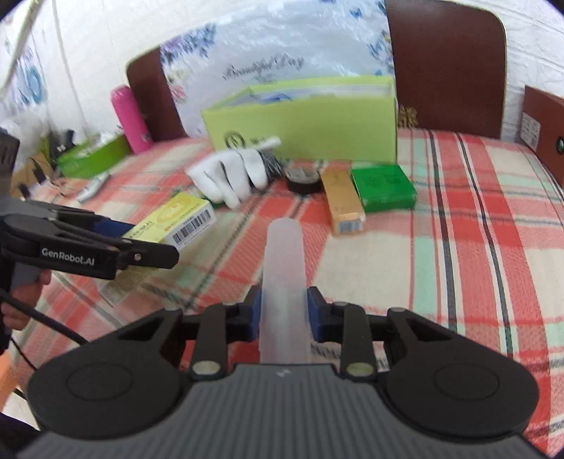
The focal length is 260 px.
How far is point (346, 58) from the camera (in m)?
0.365
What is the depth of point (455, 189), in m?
0.255
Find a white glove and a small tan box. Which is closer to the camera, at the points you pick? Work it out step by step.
White glove: pixel (222, 176), depth ≈ 29.8 cm
Small tan box: pixel (347, 214), depth ≈ 22.7 cm
Depths: 22.7 < 29.8
Answer: small tan box
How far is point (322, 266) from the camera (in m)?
0.218
